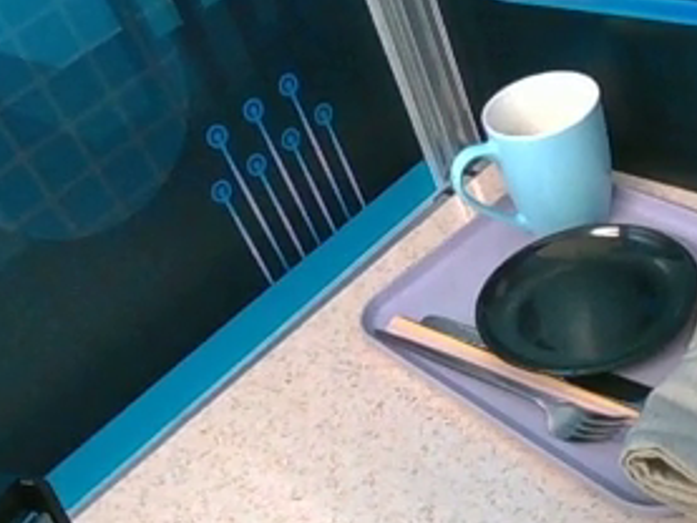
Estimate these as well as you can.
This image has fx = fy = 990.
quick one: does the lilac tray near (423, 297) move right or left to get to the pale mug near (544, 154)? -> right
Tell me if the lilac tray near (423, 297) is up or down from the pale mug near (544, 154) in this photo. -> down
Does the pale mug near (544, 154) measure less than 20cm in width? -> yes
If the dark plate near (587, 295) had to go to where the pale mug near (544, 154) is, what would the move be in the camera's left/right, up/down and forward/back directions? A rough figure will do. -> left: 3cm; up: 10cm; back: 0cm
